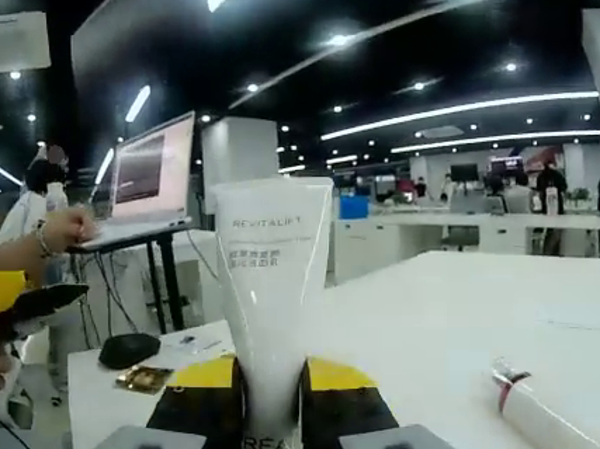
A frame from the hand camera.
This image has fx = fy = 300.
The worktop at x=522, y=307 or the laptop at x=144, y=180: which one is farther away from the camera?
laptop
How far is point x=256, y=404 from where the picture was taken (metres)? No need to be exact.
0.09
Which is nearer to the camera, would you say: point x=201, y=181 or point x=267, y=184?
point x=267, y=184
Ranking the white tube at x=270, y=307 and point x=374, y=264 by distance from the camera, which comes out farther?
point x=374, y=264
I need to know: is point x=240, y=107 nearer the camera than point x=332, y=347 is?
no
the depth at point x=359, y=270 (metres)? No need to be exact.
2.92
